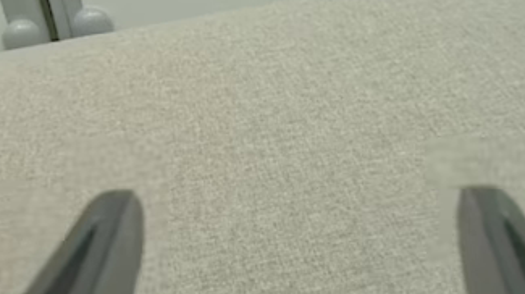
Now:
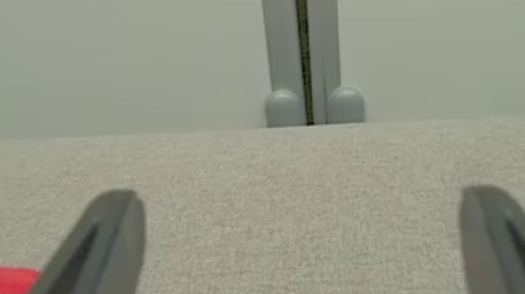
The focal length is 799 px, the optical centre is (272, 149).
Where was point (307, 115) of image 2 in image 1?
[52, 43]
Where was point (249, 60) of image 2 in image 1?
out of view
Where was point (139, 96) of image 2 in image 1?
out of view
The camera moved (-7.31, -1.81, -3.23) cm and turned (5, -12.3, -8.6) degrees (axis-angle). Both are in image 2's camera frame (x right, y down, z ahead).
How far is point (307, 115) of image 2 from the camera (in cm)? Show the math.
Match in image 1: (52, 43)
Lens distortion: small
With the camera's turn undone = (52, 43) rotated by (-5, 12.3, 8.6) degrees = (242, 98)
Shift in x = 242 − 307 = -65 px
Pixels from centre = 242 − 272 = -30 px
Depth = (focal length × move right − pixels from centre × move ahead) / shift = (799 × (-7.31) − (-30) × (-3.23)) / (-65) = (-5840.69 − 96.9) / (-65) = -5937.59 / (-65) = 91.3 cm
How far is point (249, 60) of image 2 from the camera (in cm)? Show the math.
Match in image 1: out of view, so can't triangulate
Estimated depth ≈ 87.2 cm
